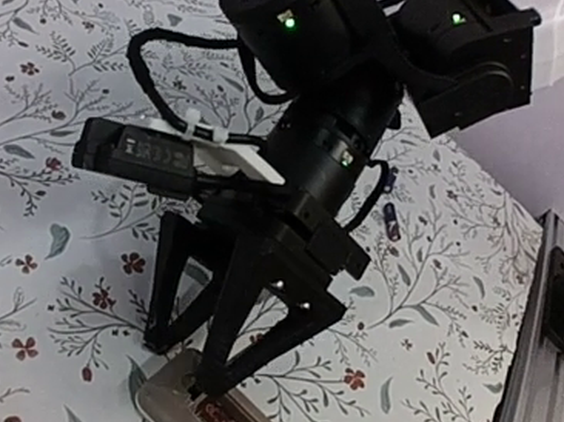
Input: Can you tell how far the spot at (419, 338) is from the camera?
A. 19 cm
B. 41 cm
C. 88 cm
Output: B
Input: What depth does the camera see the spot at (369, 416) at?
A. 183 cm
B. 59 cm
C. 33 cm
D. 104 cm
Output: C
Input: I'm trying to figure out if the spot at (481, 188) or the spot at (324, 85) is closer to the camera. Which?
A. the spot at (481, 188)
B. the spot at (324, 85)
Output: B
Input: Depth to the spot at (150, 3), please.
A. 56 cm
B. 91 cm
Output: A
